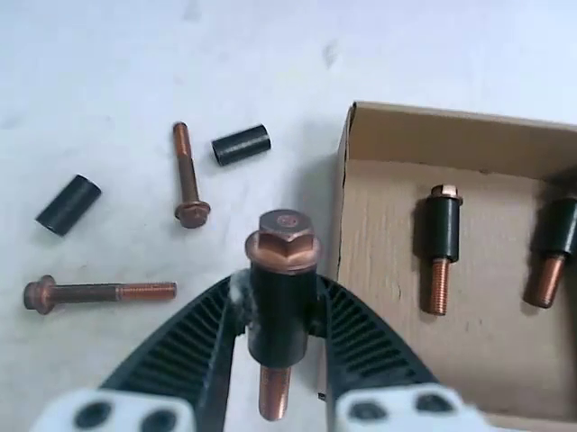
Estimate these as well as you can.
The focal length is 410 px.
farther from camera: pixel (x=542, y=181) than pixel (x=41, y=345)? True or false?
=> True
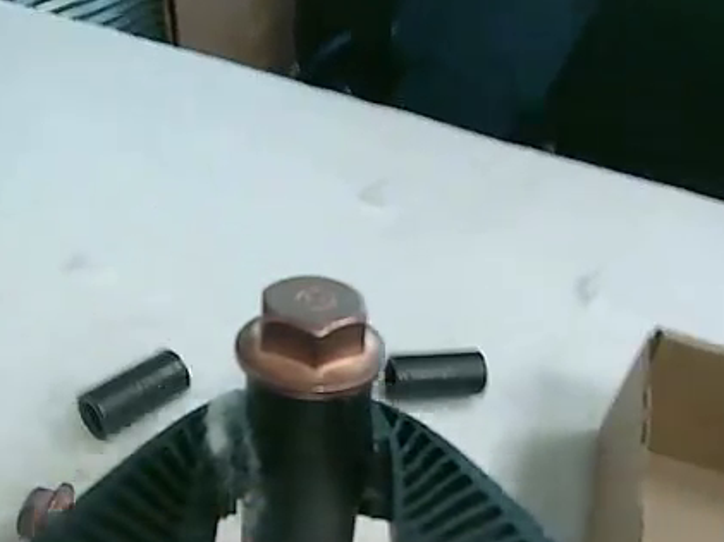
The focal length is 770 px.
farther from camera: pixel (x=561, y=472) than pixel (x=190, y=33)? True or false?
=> False
